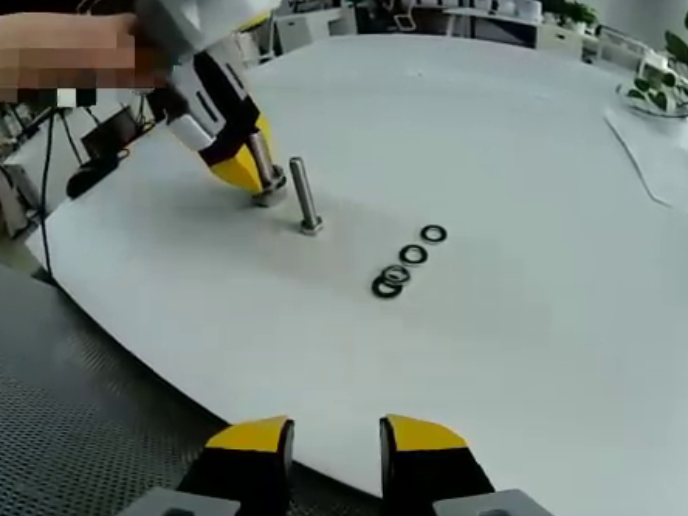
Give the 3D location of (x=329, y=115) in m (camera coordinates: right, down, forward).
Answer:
(-0.017, -0.196, 0.419)

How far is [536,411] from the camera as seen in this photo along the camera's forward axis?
135 mm

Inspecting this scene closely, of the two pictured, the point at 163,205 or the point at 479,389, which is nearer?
the point at 479,389

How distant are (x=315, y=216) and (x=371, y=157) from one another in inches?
4.56

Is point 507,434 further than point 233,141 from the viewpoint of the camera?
No

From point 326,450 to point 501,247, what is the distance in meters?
0.177

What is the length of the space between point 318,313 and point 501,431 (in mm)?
126

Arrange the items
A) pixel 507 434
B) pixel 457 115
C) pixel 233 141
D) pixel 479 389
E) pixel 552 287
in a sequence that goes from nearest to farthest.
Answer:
pixel 507 434
pixel 479 389
pixel 552 287
pixel 233 141
pixel 457 115

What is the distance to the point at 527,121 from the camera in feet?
1.202

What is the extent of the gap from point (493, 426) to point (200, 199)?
1.054ft

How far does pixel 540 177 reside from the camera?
0.901 feet

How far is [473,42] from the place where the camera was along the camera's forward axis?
0.806m

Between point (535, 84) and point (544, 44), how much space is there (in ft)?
7.763

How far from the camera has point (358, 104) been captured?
17.20 inches

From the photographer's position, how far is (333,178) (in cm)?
30.1

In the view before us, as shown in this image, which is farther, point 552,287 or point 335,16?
point 335,16

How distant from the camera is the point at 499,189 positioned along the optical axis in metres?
0.265

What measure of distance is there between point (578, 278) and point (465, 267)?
0.089 m

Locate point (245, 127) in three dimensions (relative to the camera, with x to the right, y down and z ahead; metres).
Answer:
(-0.081, -0.111, 0.253)

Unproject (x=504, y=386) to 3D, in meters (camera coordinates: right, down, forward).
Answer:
(0.087, 0.066, 0.149)

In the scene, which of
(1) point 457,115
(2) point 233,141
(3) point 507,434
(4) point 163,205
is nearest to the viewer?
(3) point 507,434

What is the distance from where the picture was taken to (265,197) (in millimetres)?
279

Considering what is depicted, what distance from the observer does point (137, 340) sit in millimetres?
197
